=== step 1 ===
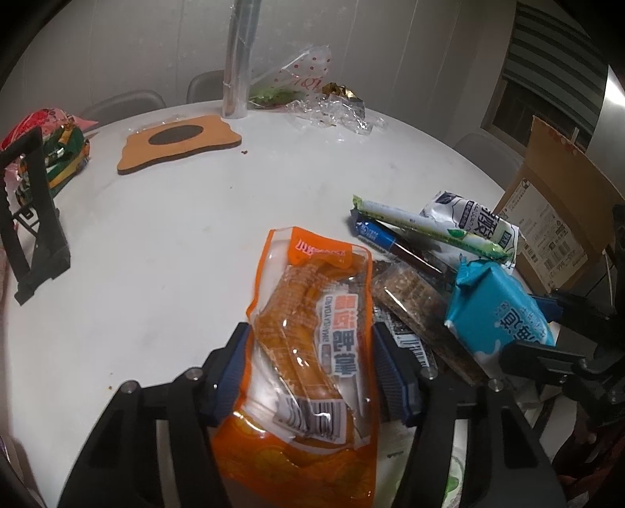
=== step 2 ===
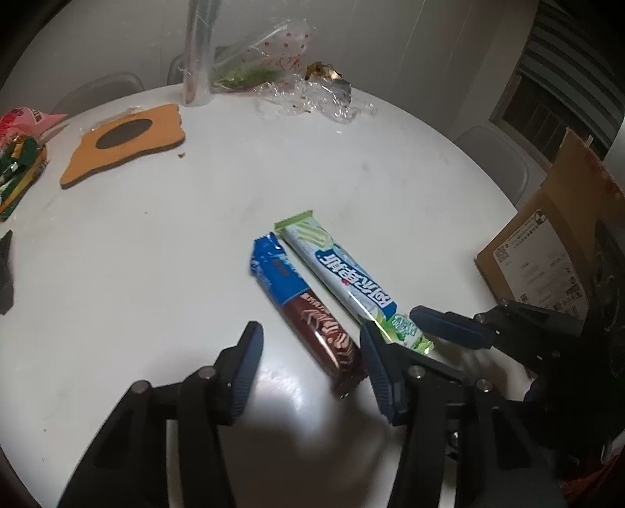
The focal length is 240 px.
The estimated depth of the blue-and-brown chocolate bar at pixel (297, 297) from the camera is fourteen centimetres.
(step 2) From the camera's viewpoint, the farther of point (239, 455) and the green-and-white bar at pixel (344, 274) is the green-and-white bar at pixel (344, 274).
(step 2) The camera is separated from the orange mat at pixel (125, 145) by twenty-one centimetres.
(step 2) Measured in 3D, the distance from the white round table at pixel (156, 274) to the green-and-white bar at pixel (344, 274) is thirteen centimetres.
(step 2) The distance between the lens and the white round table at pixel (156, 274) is fourteen centimetres.
